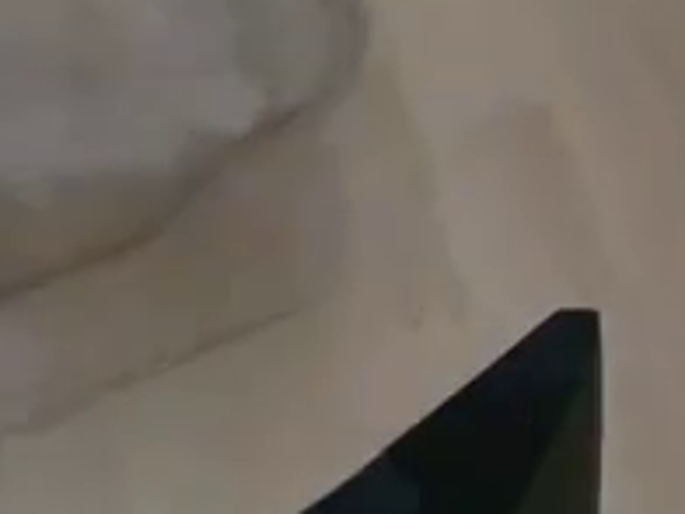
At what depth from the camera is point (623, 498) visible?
0.30 meters

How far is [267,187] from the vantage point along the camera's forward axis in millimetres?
350

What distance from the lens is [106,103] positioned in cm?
36.6

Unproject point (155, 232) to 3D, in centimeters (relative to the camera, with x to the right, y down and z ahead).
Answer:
(-5.0, -0.8, 34.7)

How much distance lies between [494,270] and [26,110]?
0.15 metres

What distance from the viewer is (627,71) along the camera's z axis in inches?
14.00

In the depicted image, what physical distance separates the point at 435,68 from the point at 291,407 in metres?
0.12

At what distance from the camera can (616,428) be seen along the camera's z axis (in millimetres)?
309

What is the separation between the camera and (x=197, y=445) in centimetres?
32.1

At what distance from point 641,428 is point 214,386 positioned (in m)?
0.12

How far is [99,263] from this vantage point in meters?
0.34

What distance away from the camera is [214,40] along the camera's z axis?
37.3 centimetres

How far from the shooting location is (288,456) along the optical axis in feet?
1.04

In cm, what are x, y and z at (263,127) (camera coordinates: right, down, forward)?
(-2.2, -3.9, 35.8)

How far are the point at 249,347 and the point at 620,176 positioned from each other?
4.66 inches

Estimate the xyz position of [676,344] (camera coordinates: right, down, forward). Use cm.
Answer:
(9.5, 2.6, 31.7)
